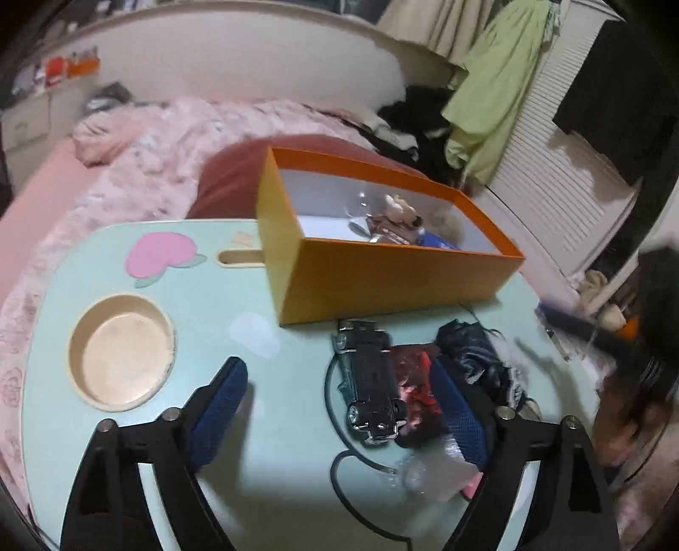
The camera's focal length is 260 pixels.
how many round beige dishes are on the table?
there's just one round beige dish on the table.
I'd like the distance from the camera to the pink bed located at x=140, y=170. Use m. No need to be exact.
0.39
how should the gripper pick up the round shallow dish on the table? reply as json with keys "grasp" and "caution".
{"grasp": "pinch the rim with one finger inside and one outside, then lift straight up", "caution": "squeeze gently and keep it level so it doesn't tip or slip"}
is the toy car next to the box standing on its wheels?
no, the toy car is lying upside down with its underside showing.
